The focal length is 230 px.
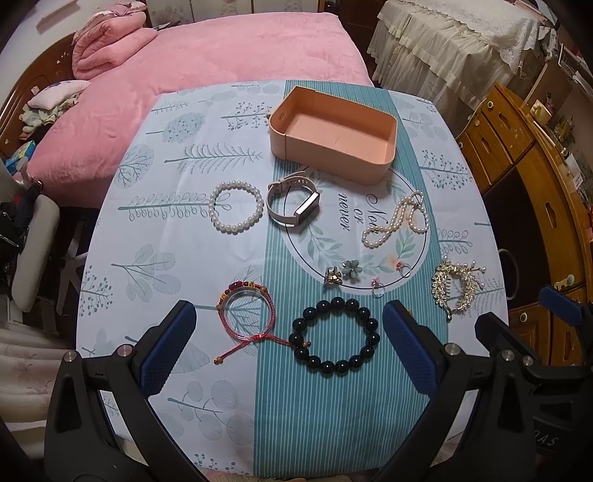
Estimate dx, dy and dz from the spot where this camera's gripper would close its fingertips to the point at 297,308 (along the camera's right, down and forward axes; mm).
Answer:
(8, 50, 127)

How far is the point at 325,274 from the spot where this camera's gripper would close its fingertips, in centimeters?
13.7

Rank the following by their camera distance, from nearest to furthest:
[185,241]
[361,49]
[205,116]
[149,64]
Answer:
[185,241]
[205,116]
[149,64]
[361,49]

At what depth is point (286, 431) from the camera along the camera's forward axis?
0.630ft

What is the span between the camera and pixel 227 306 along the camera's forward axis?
254 mm

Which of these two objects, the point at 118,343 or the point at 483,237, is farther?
the point at 483,237

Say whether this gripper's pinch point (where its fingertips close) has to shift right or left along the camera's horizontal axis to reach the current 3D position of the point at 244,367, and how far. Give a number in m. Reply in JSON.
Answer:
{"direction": "left", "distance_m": 0.053}

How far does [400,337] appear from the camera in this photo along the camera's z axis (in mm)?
89

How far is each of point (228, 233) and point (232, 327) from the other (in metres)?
0.121

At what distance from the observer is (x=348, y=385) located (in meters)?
0.218

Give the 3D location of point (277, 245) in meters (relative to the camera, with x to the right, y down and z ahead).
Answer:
(-0.017, 0.013, 0.289)

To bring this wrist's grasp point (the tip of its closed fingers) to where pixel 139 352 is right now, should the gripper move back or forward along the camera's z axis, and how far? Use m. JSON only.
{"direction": "back", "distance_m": 0.067}

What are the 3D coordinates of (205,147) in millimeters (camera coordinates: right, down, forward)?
(-150, -154, 361)

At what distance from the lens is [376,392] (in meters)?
0.213

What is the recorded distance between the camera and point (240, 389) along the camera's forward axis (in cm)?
21.3

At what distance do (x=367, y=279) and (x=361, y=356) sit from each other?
0.098m

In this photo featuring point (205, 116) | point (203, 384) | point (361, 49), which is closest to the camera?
point (203, 384)

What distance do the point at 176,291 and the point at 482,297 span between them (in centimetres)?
45.5

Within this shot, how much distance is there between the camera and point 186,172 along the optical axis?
13.23 inches

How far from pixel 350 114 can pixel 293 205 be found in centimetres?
21.2

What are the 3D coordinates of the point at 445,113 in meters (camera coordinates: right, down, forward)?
(0.940, -0.739, 1.006)

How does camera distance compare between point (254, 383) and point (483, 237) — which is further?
point (483, 237)

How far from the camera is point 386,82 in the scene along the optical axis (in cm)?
162.6

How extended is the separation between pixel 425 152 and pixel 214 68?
959mm

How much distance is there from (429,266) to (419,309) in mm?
65

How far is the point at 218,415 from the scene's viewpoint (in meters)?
0.196
